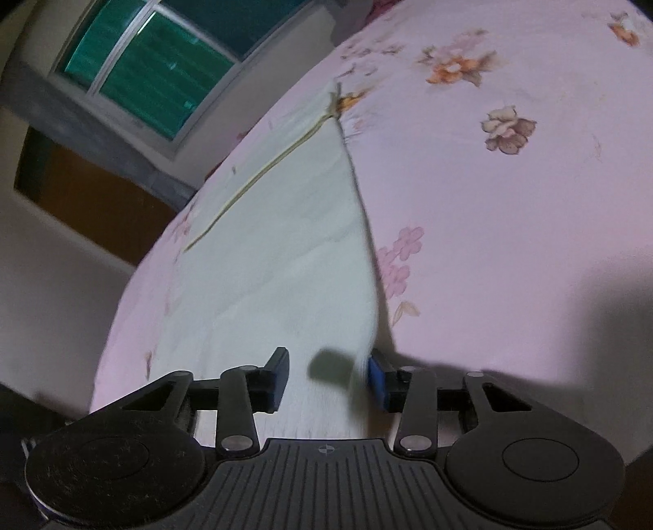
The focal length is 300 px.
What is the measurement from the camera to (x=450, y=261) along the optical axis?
16.2 cm

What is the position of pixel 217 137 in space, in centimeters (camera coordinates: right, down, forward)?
(-78.9, -104.7, 191.3)

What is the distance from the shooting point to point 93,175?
5.896ft

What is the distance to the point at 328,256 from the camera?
23.7 cm

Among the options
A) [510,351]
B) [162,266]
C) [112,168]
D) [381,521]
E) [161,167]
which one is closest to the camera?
[381,521]

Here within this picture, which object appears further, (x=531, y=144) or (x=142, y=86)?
(x=142, y=86)

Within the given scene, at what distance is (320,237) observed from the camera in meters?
0.259

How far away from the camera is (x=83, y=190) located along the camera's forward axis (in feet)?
6.075

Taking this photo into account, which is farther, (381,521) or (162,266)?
(162,266)

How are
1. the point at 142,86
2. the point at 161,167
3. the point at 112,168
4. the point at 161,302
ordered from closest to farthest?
the point at 161,302, the point at 142,86, the point at 112,168, the point at 161,167

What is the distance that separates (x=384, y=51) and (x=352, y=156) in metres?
0.298

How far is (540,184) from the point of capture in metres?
0.136

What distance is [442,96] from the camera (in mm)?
236

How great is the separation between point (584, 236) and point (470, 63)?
0.240m

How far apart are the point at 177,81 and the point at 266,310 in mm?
2199

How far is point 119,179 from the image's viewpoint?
6.257ft

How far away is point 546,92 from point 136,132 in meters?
2.444

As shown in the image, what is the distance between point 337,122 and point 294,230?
0.178 metres

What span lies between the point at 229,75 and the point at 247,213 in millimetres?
1877

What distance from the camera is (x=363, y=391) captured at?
0.459 ft

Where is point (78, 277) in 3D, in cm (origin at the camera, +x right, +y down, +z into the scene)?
(-219.4, -4.0, 201.9)

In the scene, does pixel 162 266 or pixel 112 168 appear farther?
pixel 112 168

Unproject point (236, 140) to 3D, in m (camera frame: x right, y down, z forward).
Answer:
(-0.652, -1.024, 1.957)
